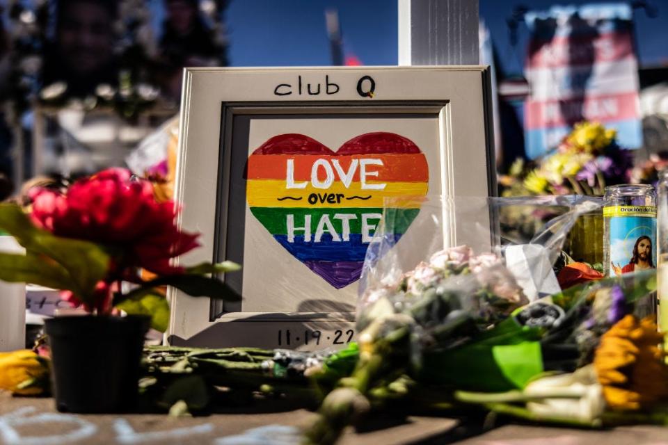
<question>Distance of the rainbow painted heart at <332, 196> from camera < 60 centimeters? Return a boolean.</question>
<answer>false</answer>
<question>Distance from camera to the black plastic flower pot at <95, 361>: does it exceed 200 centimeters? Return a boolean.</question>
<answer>false</answer>
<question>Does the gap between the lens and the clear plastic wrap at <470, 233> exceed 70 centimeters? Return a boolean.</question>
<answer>true</answer>
